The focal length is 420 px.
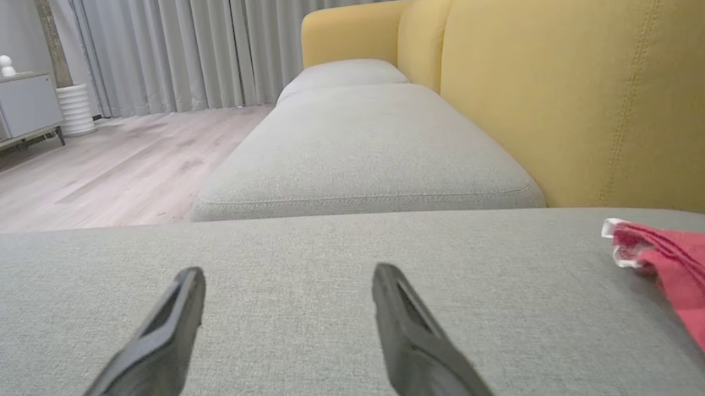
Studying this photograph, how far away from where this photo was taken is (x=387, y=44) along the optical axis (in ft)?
8.93

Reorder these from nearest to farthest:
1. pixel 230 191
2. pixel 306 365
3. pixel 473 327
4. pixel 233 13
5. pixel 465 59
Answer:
pixel 306 365
pixel 473 327
pixel 230 191
pixel 465 59
pixel 233 13

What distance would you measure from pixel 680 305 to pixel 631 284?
0.189ft

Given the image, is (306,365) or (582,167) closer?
(306,365)

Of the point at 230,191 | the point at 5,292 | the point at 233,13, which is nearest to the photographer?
the point at 5,292

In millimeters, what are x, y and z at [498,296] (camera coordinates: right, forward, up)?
(101, 306, -70)

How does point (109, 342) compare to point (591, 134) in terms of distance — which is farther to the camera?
point (591, 134)

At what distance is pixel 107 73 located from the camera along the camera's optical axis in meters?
3.53

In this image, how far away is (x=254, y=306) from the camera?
0.29 meters

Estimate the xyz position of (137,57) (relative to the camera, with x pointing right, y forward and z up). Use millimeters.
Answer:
(-1862, 3510, 1229)

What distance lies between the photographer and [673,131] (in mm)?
563

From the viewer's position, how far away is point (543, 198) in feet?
2.22

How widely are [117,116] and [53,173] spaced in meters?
1.79

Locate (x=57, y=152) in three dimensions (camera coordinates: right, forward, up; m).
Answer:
(-1.936, 2.511, 0.317)

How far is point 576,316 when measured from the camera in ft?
0.95

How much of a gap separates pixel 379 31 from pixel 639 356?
2.69 metres

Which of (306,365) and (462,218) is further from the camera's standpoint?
(462,218)

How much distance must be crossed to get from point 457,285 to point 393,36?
2603mm

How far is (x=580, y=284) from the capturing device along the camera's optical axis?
324mm

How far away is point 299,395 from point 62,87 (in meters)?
3.50

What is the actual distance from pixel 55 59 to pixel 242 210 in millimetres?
3137

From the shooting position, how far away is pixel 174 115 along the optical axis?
139.18 inches

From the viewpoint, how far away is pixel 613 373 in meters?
0.24
